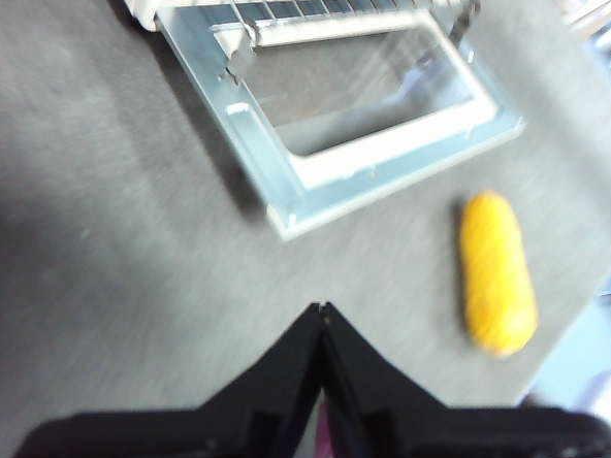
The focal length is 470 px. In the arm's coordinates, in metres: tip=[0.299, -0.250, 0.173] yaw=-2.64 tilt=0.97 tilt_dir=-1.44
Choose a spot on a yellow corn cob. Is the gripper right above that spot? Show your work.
Yellow corn cob: pixel (502, 311)
Where the gripper would land: (181, 414)
Gap right in the picture ≈ 0.212 m
Gap up in the picture ≈ 0.078 m
Picture right, in the arm's axes = (cos(yaw), sin(yaw)) = (cos(-2.64), sin(-2.64)) = (-0.877, -0.481)
Picture up, in the arm's axes = (-sin(yaw), cos(yaw)) = (0.481, -0.877)
Move = gap right × picture right + gap up × picture up = 0.212 × (-0.877, -0.481) + 0.078 × (0.481, -0.877) = (-0.148, -0.170) m
Target = tip + move = (0.299, -0.250) + (-0.148, -0.170) = (0.151, -0.420) m
Length of the move = √((-0.148)² + (-0.170)²) = 0.225 m
Lined up (within 0.02 m)? 0.225 ≥ 0.02, so no
